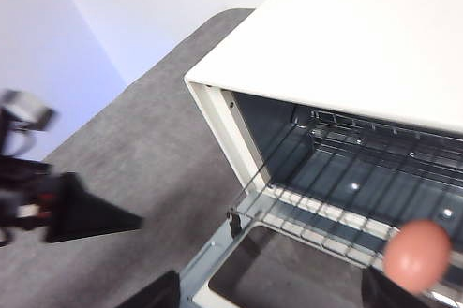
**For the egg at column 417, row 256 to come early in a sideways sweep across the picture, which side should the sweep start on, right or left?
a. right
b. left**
a. right

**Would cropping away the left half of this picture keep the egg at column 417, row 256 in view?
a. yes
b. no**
a. yes

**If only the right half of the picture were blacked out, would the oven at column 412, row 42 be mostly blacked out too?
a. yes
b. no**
a. yes

